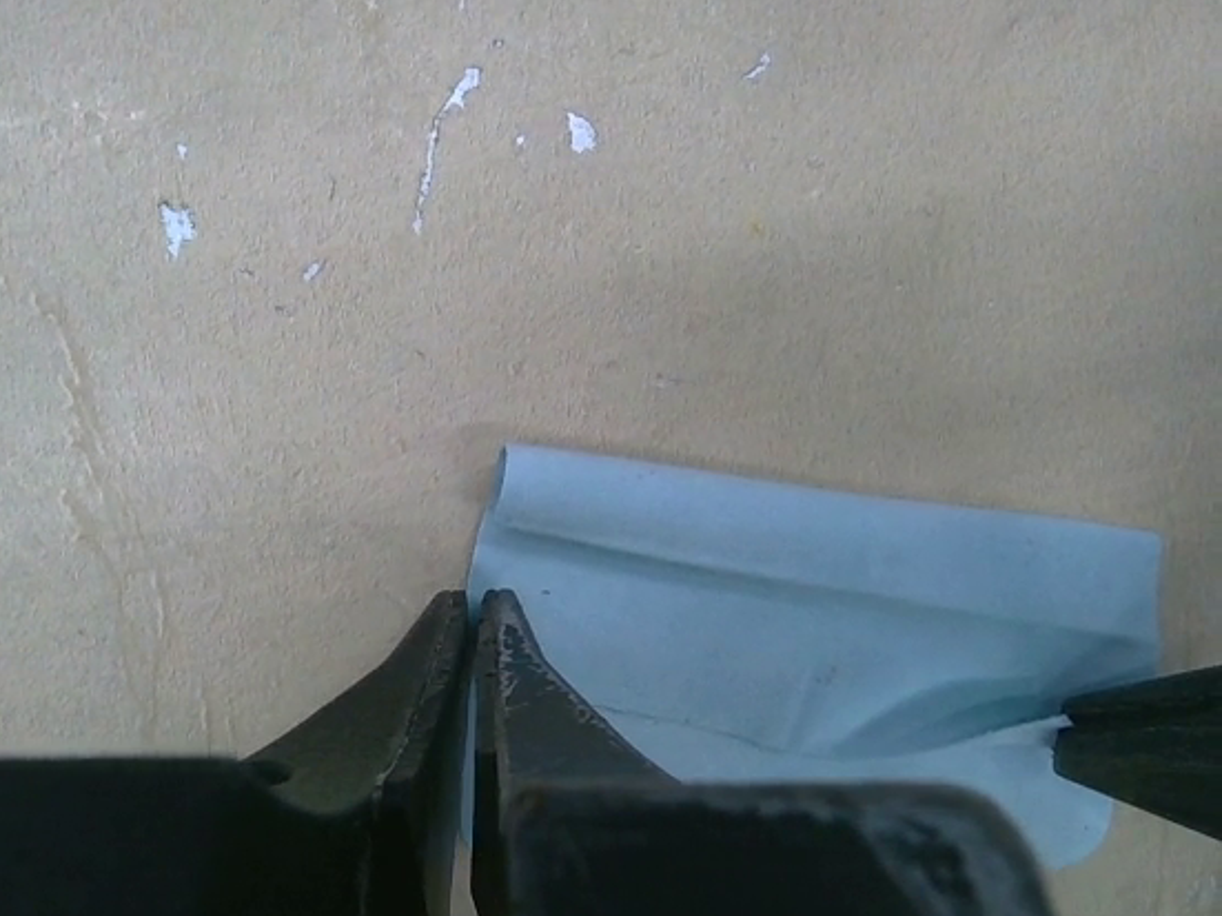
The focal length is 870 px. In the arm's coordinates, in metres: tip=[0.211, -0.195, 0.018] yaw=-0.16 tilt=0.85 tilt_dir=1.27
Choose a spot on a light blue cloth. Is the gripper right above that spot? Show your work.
Light blue cloth: at (801, 602)
Where the gripper would land: (472, 604)
Gap right in the picture ~ 0.062 m
Gap up in the picture ~ -0.001 m
Picture right, in the arm's axes = (cos(yaw), sin(yaw)) = (cos(-0.16), sin(-0.16)) = (0.987, -0.159)
Picture up, in the arm's axes = (-sin(yaw), cos(yaw)) = (0.159, 0.987)
Move = gap right * picture right + gap up * picture up = 0.062 * (0.987, -0.159) + (-0.001) * (0.159, 0.987) = (0.061, -0.011) m
New position = tip + move = (0.211, -0.195) + (0.061, -0.011) = (0.272, -0.206) m
Distance to move = sqrt(0.061**2 + (-0.011)**2) = 0.062 m
Lined up (within 0.02 m)? 0.062 >= 0.02, so no
